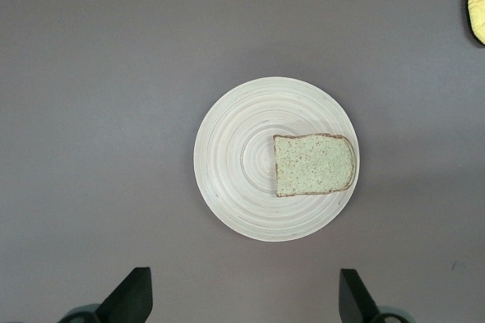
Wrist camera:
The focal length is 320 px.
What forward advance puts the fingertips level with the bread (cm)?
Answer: The forward distance from the fingertips along the gripper's axis to the bread is 41.5 centimetres.
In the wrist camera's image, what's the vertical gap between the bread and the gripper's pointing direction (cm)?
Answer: In the tool frame, the bread's up/down displacement from the approach line is 3.2 centimetres up.
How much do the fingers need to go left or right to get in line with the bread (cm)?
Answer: Laterally, the bread lies away from the gripper tips by 9.9 centimetres right.
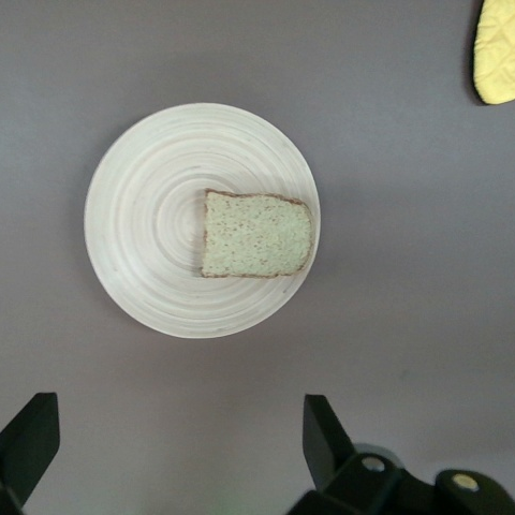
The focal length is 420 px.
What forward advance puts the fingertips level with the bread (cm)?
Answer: The forward distance from the fingertips along the gripper's axis to the bread is 38.2 centimetres.
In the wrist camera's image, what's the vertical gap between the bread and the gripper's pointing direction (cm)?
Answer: In the tool frame, the bread's up/down displacement from the approach line is 6.6 centimetres up.
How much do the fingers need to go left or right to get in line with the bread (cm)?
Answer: Laterally, the bread lies away from the gripper tips by 7.8 centimetres right.
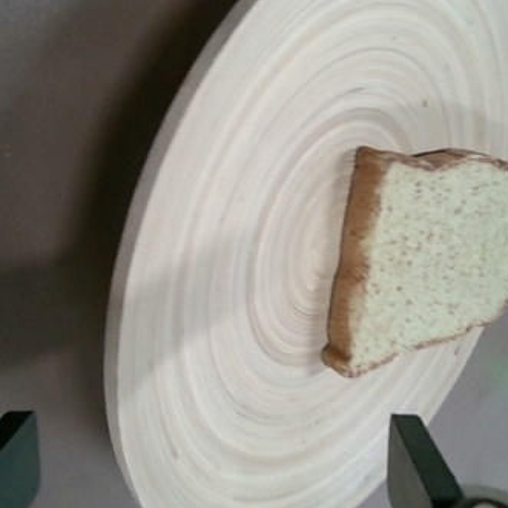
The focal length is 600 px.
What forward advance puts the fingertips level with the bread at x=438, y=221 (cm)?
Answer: The forward distance from the fingertips along the gripper's axis to the bread at x=438, y=221 is 15.5 centimetres.
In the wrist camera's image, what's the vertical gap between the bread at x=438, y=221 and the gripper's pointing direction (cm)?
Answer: In the tool frame, the bread at x=438, y=221's up/down displacement from the approach line is 5.0 centimetres up.
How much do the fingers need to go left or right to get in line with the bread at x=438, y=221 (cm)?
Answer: Laterally, the bread at x=438, y=221 lies away from the gripper tips by 10.9 centimetres right.
